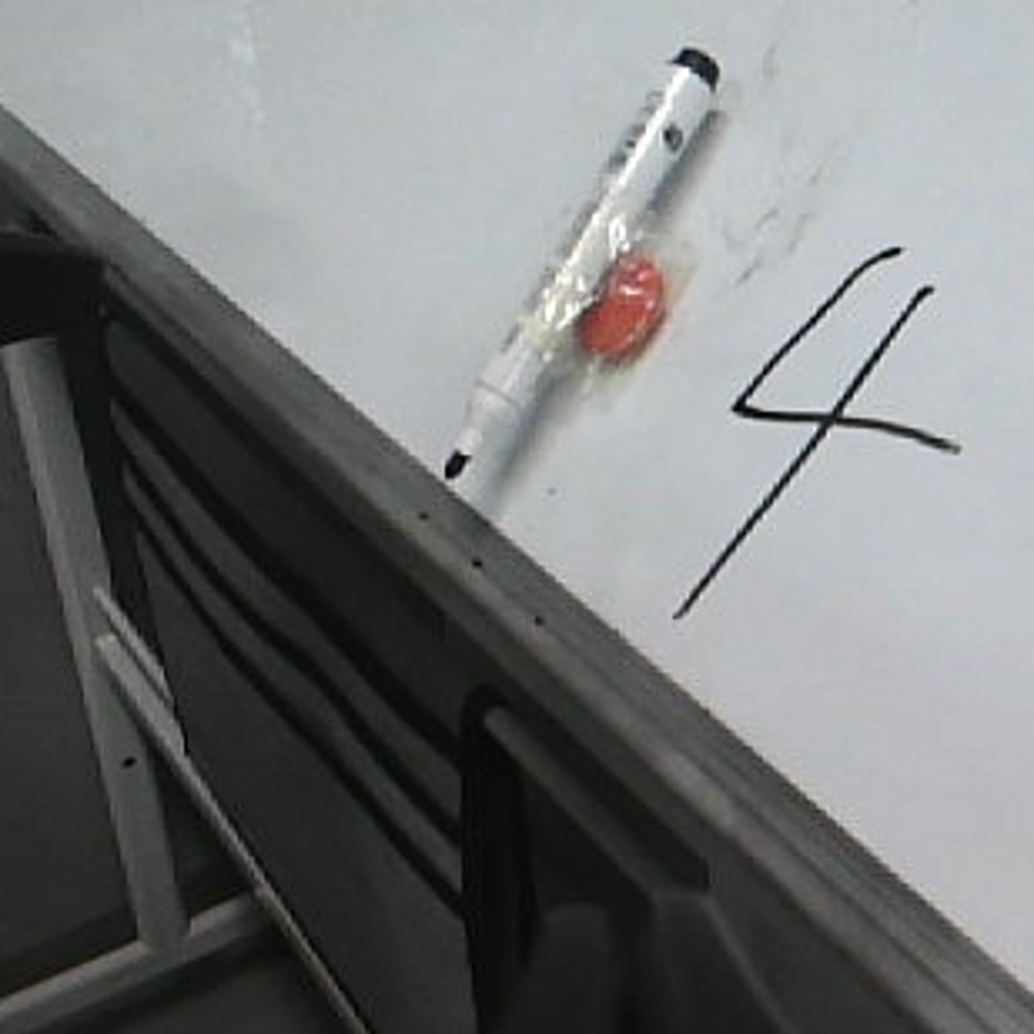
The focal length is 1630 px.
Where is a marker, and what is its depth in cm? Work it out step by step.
Pixel: (660, 138)
Edge pixels: (455, 477), (706, 59)
Span in the image = √((706 - 455)² + (477 - 59)²) = 488 px
True span ≈ 12.7 cm
Distance = focal length × true span / span in the image = 1630 × 12.7 / 488 = 42.4 cm
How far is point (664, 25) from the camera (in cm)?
46.9
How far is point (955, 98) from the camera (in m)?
0.390
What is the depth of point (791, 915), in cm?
33.3
